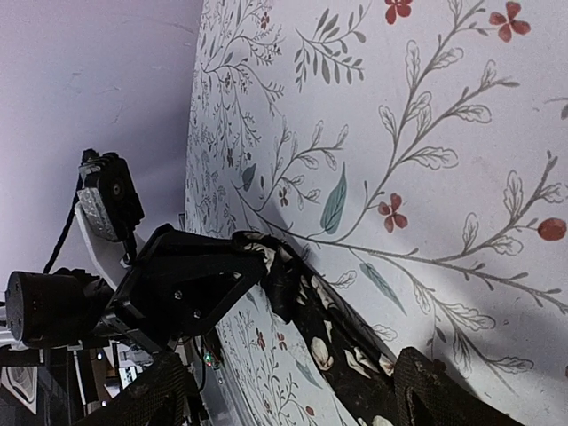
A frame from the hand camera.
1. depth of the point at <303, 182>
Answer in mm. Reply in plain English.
Somewhere near 161 millimeters.
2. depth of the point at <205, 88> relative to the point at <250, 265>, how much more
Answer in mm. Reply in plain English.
166 millimeters behind.
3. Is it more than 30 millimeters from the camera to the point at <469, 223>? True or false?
True.
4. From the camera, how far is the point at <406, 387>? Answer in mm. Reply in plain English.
82 millimeters or so.
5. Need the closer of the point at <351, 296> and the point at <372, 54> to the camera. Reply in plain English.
It looks like the point at <372, 54> is nearer.
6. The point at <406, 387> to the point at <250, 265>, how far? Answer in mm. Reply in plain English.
Somewhere around 122 millimeters.
